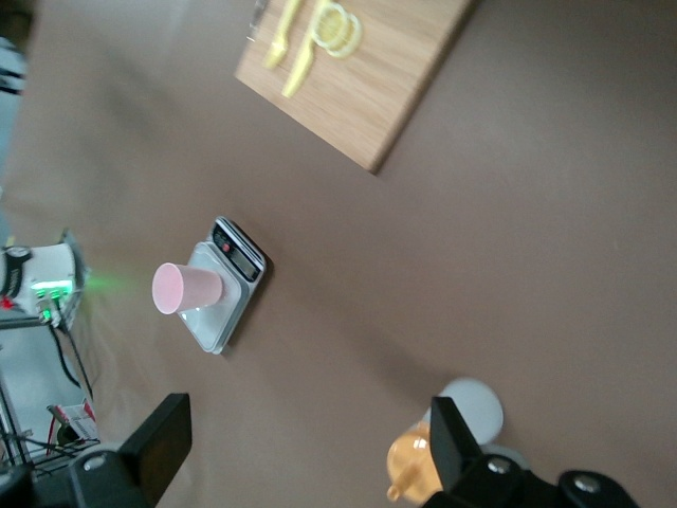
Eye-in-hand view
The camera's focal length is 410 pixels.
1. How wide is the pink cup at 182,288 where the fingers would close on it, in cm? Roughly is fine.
6 cm or so.
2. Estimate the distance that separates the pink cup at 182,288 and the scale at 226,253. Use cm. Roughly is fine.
About 11 cm.
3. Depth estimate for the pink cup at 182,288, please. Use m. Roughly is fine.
It's 0.59 m away.
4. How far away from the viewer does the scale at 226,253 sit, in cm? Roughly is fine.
Depth: 68 cm.
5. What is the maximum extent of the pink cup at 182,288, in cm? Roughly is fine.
Probably 10 cm.
